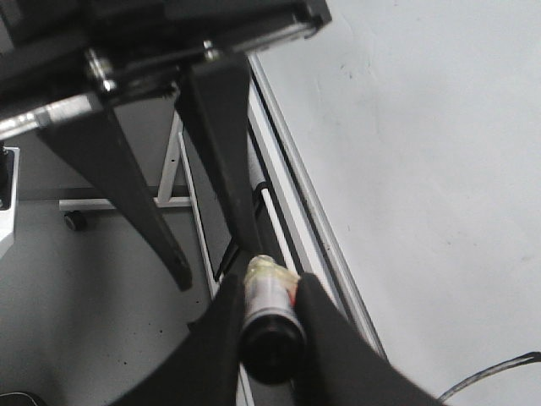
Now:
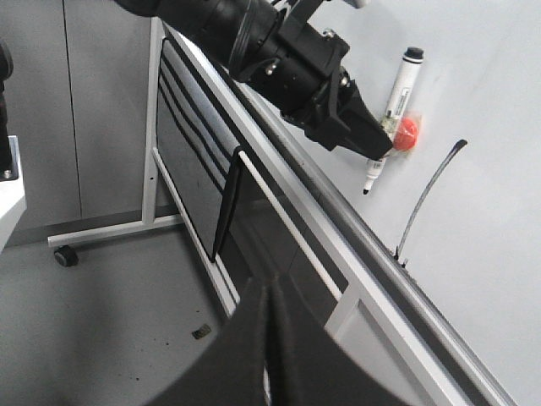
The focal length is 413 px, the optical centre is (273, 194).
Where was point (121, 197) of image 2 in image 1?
hidden
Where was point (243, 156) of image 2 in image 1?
[265, 196]
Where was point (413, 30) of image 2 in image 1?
[507, 182]
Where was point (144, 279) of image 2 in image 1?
[149, 258]
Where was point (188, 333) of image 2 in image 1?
[184, 323]
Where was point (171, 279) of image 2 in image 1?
hidden
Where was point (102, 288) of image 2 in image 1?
[106, 261]
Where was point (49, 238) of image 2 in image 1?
[60, 202]
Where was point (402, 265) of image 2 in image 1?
out of view
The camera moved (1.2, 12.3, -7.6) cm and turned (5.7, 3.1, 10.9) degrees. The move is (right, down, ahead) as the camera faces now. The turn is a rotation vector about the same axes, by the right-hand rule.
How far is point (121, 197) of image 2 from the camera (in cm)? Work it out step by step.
Same point in image 1: hidden, so can't triangulate
Depth ≈ 122.9 cm
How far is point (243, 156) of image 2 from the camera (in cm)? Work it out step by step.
Same point in image 1: (265, 196)
Lens distortion: small
Corrected for the turn = (265, 196) rotated by (-5.7, -3.1, -10.9) degrees = (247, 241)
Parallax in y = 241 - 156 = 85 px
Pixels from centre = 241 - 194 = 47 px
Depth = (focal length · move down - pixels from centre · move ahead) / parallax = (413 · 12.3 - 47 · (-7.6)) / 85 = (5079.9 - (-357.2)) / 85 = 5437.1 / 85 = 64.0 cm
